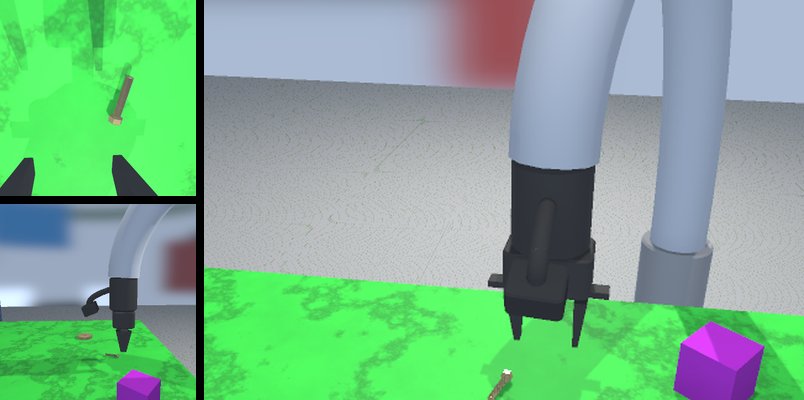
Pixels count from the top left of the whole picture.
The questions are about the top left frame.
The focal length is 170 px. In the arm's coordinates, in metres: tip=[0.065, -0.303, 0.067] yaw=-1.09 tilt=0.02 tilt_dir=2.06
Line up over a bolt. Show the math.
Bolt: pixel (121, 102)
Going straight down, the gripper lands at: (73, 128)
Gap right in the picture ~ 0.034 m
Gap up in the picture ~ 0.025 m
Picture right, in the arm's axes = (cos(yaw), sin(yaw)) = (cos(-1.09), sin(-1.09)) = (0.462, -0.887)
Picture up, in the arm's axes = (-sin(yaw), cos(yaw)) = (0.887, 0.462)
Move = gap right * picture right + gap up * picture up = 0.034 * (0.462, -0.887) + 0.025 * (0.887, 0.462) = (0.038, -0.019) m
Goal = tip + move = (0.065, -0.303) + (0.038, -0.019) = (0.103, -0.322) m
Distance to move = sqrt(0.038**2 + (-0.019)**2) = 0.042 m
Lined up to begin with (within 0.02 m)? 0.042 >= 0.02, so no
